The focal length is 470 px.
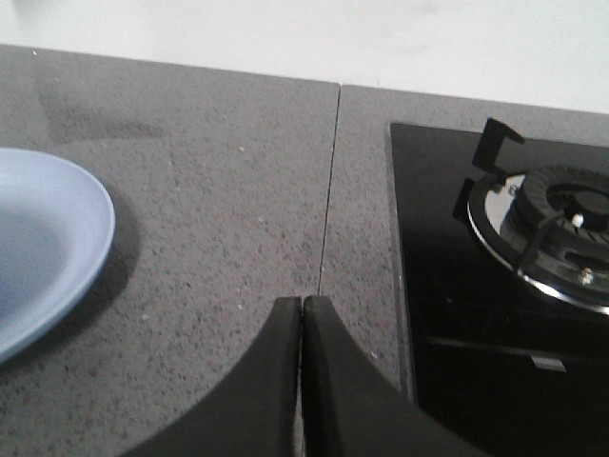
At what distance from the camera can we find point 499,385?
10.42 inches

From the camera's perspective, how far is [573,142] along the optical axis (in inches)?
19.75

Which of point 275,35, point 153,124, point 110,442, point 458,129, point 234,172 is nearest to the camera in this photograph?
point 110,442

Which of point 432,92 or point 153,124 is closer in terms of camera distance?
point 153,124

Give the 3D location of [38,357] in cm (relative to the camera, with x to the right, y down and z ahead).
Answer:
(-14.7, 8.0, 26.1)

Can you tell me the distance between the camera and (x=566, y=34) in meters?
0.52

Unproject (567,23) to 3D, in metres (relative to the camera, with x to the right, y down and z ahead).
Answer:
(0.282, -0.204, 0.514)

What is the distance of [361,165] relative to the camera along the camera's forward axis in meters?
0.44

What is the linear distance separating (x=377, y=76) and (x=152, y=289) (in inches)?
15.43

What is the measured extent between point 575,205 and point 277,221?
22.3 centimetres

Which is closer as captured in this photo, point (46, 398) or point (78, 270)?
point (46, 398)

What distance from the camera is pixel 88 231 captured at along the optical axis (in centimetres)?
32.7

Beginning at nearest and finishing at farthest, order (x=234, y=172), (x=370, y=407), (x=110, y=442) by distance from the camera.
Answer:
1. (x=370, y=407)
2. (x=110, y=442)
3. (x=234, y=172)

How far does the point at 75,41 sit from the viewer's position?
1.934 feet

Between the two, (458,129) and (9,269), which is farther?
(458,129)

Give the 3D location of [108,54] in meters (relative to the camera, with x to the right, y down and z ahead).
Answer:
(-0.249, -0.198, 0.596)

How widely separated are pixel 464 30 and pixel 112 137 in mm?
392

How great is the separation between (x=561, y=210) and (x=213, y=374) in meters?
0.25

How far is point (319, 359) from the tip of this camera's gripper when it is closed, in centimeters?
3.4

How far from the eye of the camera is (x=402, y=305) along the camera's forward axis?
311 millimetres

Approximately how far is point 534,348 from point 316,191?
0.20 metres

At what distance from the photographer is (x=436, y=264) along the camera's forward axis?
0.34 m

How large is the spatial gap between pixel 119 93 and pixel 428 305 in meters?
0.40

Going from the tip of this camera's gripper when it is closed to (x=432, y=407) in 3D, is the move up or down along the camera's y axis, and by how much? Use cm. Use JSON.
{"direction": "down", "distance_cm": 7.3}

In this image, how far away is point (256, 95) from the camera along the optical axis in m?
0.54

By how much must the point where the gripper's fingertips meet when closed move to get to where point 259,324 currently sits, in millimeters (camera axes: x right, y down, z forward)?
(-29, 39, 170)

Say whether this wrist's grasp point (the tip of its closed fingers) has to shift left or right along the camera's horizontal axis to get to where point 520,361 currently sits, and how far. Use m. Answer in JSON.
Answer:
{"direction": "right", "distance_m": 0.125}
